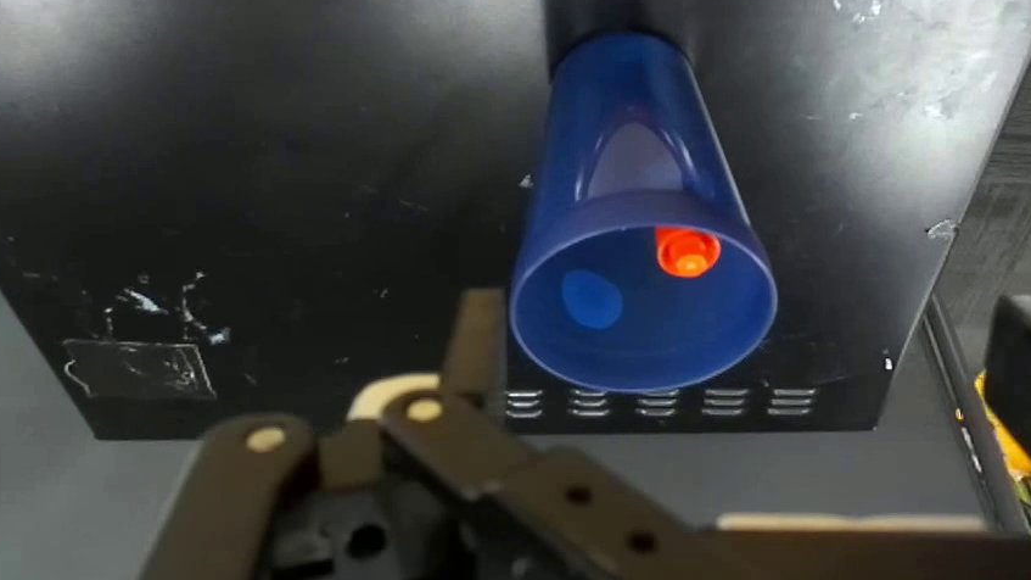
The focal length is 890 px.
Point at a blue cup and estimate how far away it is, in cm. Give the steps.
Pixel: (642, 286)
Edge pixels: (554, 84), (677, 386)
Apparent size = √((677 - 554)² + (386 - 84)²) = 326 px
Physical size ≈ 12.2 cm
Distance from the camera = focal length × physical size / apparent size = 890 × 12.2 / 326 = 33.3 cm
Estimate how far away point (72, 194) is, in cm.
40.7
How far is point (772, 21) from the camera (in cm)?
34.6
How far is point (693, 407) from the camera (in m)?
0.530
